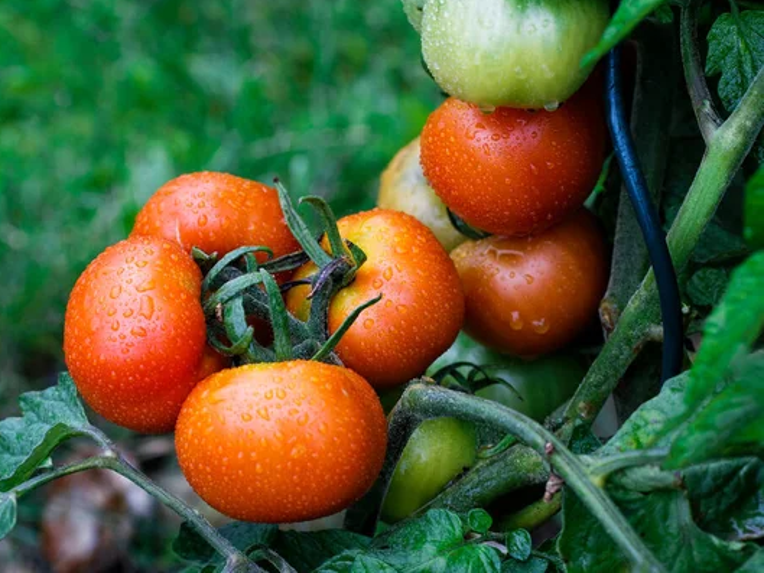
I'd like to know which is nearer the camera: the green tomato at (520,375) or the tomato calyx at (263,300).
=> Comparing the green tomato at (520,375) and the tomato calyx at (263,300), the smaller distance from the camera belongs to the tomato calyx.
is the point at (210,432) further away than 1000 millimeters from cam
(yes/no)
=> no
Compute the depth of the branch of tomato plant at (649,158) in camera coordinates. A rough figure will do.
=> The distance between the lens and the branch of tomato plant at (649,158) is 515 millimeters.
